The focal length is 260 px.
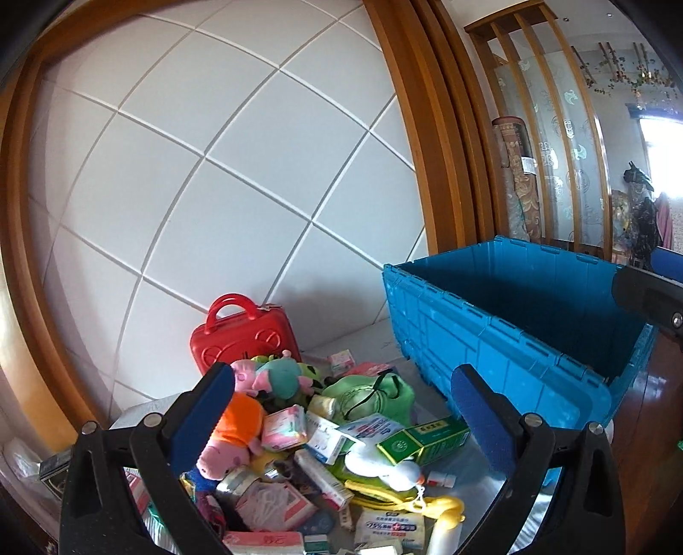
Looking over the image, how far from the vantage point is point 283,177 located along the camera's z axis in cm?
78.2

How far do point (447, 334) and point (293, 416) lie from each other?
1.015 ft

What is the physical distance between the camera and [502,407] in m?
0.07

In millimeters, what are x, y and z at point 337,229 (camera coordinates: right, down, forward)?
(-9, -205, 895)

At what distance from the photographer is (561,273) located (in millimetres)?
469

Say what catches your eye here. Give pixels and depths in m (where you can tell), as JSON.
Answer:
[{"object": "Peppa Pig doll", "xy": [230, 431], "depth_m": 0.381}, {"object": "green box", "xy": [427, 439], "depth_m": 0.356}, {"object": "red toy suitcase", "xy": [239, 337], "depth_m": 0.651}, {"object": "green pouch", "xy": [376, 394], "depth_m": 0.490}, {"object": "slatted glass screen", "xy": [555, 141]}, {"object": "blue crate", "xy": [504, 341], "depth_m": 0.266}]

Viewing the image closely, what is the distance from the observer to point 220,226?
736mm

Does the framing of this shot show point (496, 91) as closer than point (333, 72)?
No

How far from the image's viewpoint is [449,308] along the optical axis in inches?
15.02

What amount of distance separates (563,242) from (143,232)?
6.818 ft

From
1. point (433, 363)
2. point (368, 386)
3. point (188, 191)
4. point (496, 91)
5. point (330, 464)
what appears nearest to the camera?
point (330, 464)

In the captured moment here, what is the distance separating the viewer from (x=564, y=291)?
0.47m

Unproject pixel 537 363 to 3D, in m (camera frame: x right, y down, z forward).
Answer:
(0.209, 0.079, 0.212)

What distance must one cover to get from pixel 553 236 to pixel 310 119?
59.91 inches

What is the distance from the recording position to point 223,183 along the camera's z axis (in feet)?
2.33

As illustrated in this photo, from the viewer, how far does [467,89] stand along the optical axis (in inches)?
33.31

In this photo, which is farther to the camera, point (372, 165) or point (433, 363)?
point (372, 165)

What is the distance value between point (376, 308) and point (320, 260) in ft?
0.99
